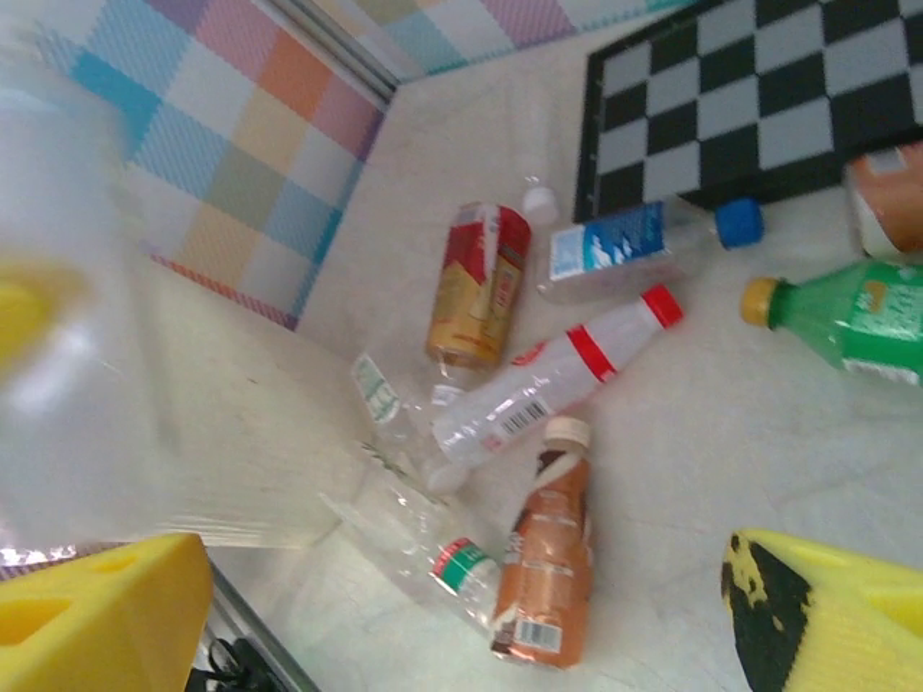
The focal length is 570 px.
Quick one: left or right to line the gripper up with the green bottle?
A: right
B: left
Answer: A
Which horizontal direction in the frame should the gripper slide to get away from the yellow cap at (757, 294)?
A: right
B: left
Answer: B
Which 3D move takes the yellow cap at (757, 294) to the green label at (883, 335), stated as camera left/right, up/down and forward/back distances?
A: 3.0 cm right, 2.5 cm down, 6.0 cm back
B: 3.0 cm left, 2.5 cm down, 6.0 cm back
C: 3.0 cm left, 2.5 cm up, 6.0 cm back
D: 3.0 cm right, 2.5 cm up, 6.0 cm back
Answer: A
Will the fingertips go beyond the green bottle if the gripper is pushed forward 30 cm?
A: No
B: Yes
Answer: B
